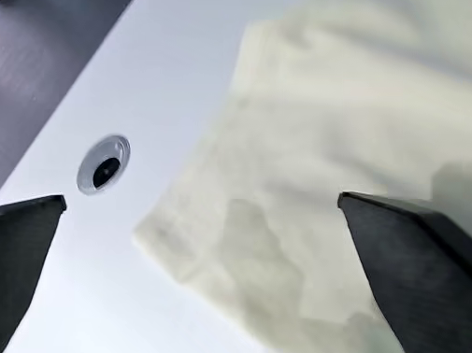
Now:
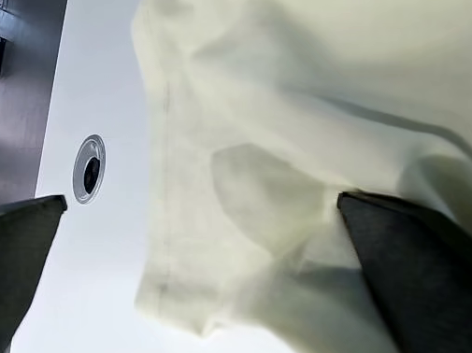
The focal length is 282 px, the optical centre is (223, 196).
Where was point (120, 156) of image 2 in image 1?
[134, 160]
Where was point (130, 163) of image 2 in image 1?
[144, 173]
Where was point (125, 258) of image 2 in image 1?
[106, 262]
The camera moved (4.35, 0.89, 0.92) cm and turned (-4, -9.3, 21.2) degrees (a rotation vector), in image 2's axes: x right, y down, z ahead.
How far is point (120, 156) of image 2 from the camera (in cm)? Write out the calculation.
Match in image 1: (134, 160)
Lens distortion: small
Without the rotation = (134, 160) rotated by (4, 9.3, -21.2) degrees = (171, 168)
Shift in x = 171 − 120 = 51 px
Pixels from centre = 171 − 223 = -52 px
Depth = (focal length × move right − pixels from centre × move ahead) ÷ shift = (282 × 4.35 − (-52) × 0.92) ÷ 51 = (1226.7 − (-47.84)) ÷ 51 = 1274.54 ÷ 51 = 25.0 cm
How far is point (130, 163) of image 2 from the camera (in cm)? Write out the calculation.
Match in image 1: (144, 173)
Lens distortion: small
Without the rotation = (144, 173) rotated by (4, 9.3, -21.2) degrees = (184, 176)
Shift in x = 184 − 130 = 54 px
Pixels from centre = 184 − 223 = -39 px
Depth = (focal length × move right − pixels from centre × move ahead) ÷ shift = (282 × 4.35 − (-39) × 0.92) ÷ 54 = (1226.7 − (-35.88)) ÷ 54 = 1262.58 ÷ 54 = 23.4 cm
